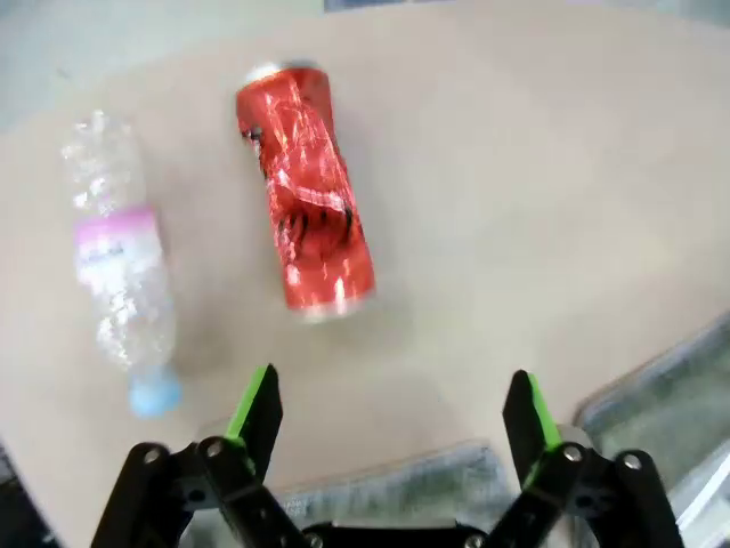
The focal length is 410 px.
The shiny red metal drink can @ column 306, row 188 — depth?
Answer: 0.199 m
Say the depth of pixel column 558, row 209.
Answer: 0.263 m
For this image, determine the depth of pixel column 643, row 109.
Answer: 0.258 m
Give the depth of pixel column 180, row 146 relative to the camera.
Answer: 0.228 m
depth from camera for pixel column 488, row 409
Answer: 0.282 m
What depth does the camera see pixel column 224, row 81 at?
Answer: 0.225 m
